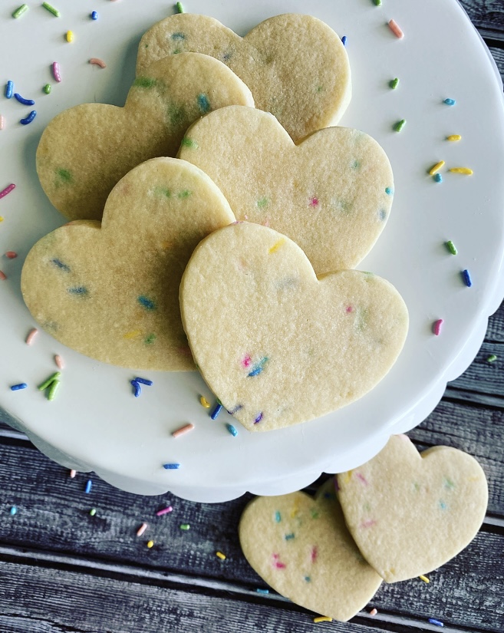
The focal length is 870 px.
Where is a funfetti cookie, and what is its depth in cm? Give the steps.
Location: (284, 328)
Edges: (182, 284), (386, 371)
Apparent size = sqrt((386 - 182)**2 + (371 - 284)**2) = 222 px
Physical size ~ 7.2 cm
Depth = focal length * physical size / apparent size = 870 * 7.2 / 222 = 28.2 cm
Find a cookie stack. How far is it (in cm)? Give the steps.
Location: (190, 210)
Edges: (159, 23), (288, 422)
Apparent size = sqrt((288 - 159)**2 + (422 - 23)**2) = 419 px
Physical size ~ 13.7 cm
Depth = focal length * physical size / apparent size = 870 * 13.7 / 419 = 28.4 cm
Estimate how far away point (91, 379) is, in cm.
29.8
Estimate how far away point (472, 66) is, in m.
0.303
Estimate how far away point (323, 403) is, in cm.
29.0
